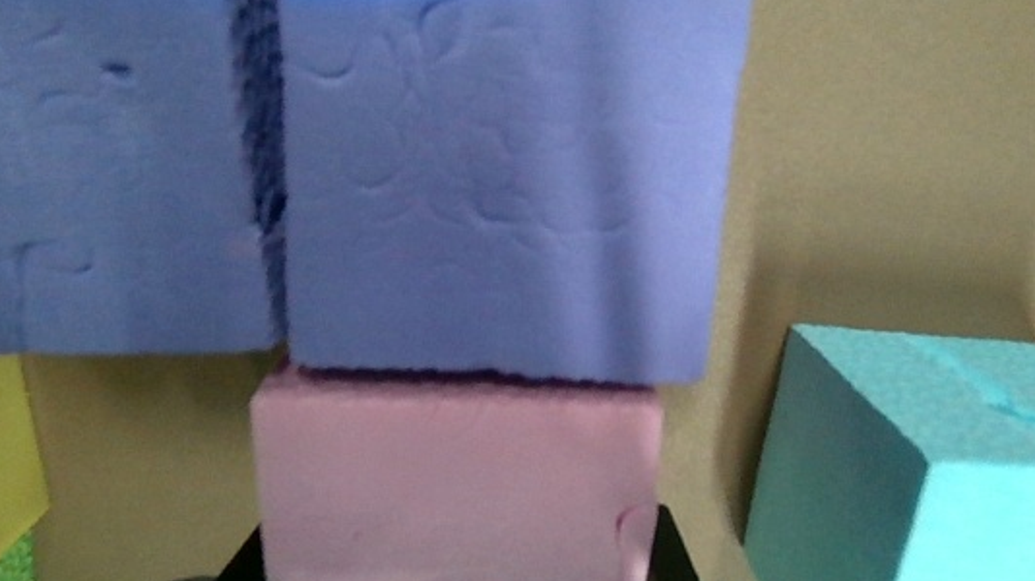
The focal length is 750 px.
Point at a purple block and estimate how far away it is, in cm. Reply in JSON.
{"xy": [510, 103], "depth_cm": 9.5}
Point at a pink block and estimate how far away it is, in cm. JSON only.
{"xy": [460, 527], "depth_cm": 11.8}
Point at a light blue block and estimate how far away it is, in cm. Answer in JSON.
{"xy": [946, 481], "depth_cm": 11.3}
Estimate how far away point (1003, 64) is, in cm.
15.2
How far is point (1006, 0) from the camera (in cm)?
14.8
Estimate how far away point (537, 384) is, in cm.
11.4
